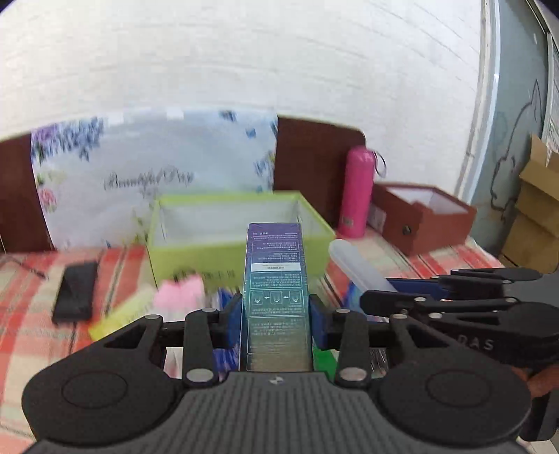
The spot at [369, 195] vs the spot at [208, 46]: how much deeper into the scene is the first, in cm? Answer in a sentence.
The depth of the spot at [369, 195] exceeds that of the spot at [208, 46] by 18cm.
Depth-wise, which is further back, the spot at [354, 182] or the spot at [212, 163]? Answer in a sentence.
Ranking the spot at [354, 182] and the spot at [212, 163] by depth, the farther comes out as the spot at [354, 182].
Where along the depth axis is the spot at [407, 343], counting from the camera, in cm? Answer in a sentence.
The estimated depth of the spot at [407, 343] from the camera is 7cm.
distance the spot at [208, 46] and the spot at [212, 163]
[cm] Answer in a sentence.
Measured point to point, the spot at [208, 46] and the spot at [212, 163] are 22cm apart.
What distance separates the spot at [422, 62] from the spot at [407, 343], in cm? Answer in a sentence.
The direct distance between the spot at [422, 62] and the spot at [407, 343] works out to 72cm.
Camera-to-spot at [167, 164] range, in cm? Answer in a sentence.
The depth at the spot at [167, 164] is 42cm.
